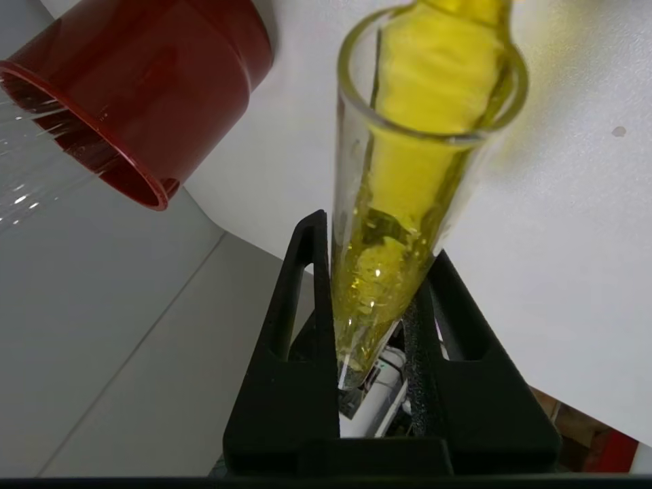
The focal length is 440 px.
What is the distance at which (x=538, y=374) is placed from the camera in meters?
0.354

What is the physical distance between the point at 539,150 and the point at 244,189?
284 mm

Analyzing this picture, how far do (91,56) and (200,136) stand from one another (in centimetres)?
4.9

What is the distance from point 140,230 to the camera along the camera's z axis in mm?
474

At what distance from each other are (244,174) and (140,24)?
0.700ft

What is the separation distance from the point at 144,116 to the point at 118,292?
0.367 metres

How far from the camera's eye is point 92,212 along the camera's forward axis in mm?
418

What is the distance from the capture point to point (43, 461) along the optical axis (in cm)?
46.8

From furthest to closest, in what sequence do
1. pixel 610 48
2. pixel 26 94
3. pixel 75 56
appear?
pixel 26 94
pixel 75 56
pixel 610 48

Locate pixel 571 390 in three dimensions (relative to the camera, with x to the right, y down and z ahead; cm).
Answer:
(19.4, 11.6, 34.4)

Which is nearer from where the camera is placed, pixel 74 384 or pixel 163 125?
pixel 163 125

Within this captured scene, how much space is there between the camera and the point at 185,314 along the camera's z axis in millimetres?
587

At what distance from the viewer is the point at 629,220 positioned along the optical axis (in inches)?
6.80

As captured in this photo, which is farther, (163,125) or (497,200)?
(497,200)

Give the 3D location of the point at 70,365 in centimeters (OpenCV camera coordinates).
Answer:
(-26.8, 12.8, 45.9)

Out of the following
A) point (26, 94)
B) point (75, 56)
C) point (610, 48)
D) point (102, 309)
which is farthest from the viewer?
point (102, 309)

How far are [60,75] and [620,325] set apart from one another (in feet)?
0.931

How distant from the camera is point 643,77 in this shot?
127mm

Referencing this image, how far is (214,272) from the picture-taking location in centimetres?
60.6

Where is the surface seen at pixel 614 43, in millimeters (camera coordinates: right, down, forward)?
(83, -58, 124)

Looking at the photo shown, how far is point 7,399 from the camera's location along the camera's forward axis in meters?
0.412

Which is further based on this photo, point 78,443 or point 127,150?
point 78,443

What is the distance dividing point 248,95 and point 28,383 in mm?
392
